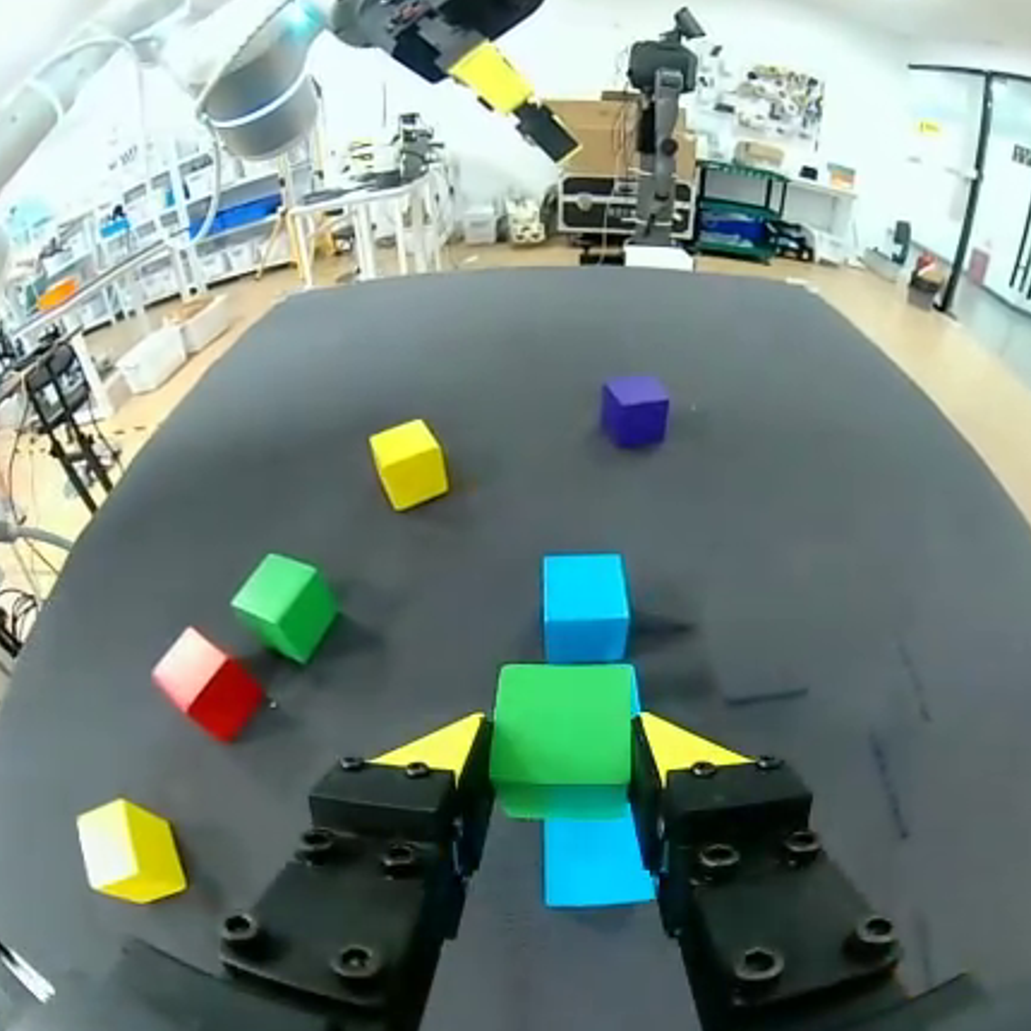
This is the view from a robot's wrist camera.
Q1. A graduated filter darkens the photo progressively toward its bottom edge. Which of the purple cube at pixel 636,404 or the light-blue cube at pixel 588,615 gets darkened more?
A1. The light-blue cube

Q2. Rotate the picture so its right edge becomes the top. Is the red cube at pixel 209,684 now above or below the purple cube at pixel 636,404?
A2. Below

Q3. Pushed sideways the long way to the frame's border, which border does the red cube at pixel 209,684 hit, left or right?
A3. Right

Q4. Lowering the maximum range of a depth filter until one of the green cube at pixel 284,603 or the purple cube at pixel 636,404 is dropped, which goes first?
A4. The purple cube

